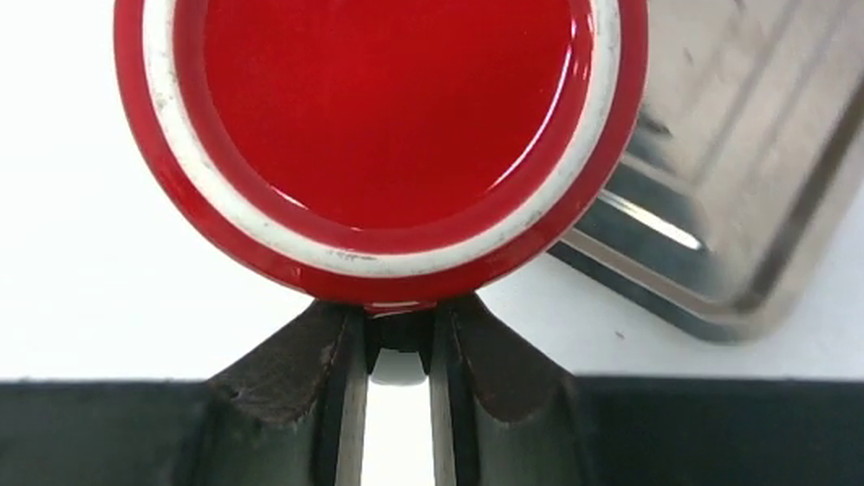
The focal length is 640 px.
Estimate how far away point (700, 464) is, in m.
0.031
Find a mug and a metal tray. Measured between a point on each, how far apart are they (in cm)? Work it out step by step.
Mug: at (380, 26), depth ≈ 10.1 cm
Metal tray: at (793, 8), depth ≈ 33.7 cm
Difference across the image ≈ 22.0 cm
Depth difference = 33.7 − 10.1 = 23.6 cm
Distance = √(difference across the image² + depth difference²) = √(22.0² + 23.6²) = 32.3 cm
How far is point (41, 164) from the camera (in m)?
0.394
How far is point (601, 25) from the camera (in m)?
0.096
